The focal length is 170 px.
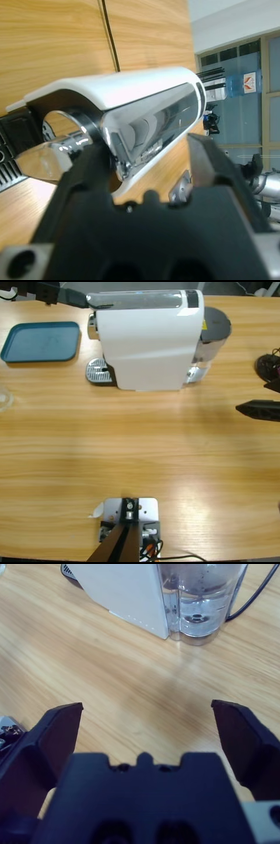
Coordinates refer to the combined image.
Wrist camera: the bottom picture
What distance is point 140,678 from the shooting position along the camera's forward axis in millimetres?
288

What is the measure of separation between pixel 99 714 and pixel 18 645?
24.3cm

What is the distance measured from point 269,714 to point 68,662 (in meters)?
0.338

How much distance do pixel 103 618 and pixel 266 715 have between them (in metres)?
0.311

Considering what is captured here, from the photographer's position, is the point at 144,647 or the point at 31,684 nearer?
the point at 144,647

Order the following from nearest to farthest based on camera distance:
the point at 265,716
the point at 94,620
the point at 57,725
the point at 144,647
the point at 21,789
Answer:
the point at 21,789 < the point at 57,725 < the point at 265,716 < the point at 144,647 < the point at 94,620

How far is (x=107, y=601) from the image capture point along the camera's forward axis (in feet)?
0.963

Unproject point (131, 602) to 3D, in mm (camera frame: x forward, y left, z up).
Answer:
(247, 12, 140)

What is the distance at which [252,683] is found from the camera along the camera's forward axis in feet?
0.799

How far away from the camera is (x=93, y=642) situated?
324 millimetres

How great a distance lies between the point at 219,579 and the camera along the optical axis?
0.530 feet

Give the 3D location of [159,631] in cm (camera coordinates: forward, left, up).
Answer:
(27.5, -3.0, 11.2)

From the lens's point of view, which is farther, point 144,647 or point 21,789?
point 144,647

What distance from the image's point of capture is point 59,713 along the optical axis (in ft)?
0.307

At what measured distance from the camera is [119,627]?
1.036 feet

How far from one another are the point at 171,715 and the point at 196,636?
120 millimetres

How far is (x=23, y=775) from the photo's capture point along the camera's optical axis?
0.069 m
